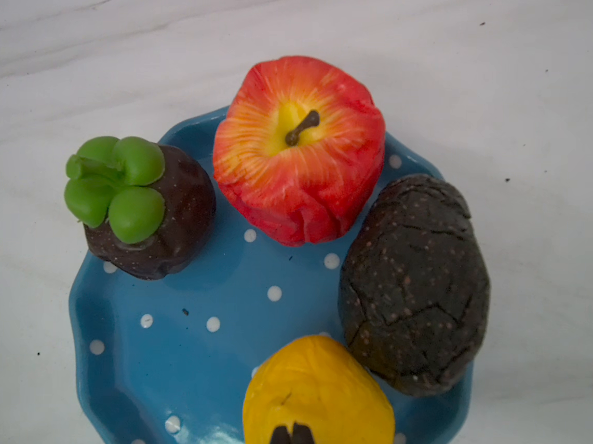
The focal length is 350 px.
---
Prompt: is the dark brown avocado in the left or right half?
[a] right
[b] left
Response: a

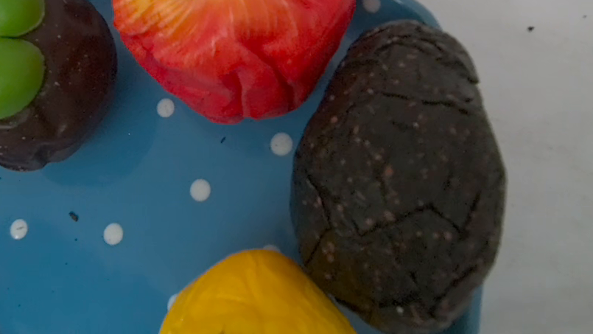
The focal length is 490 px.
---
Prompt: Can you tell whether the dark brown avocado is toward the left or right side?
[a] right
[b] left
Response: a

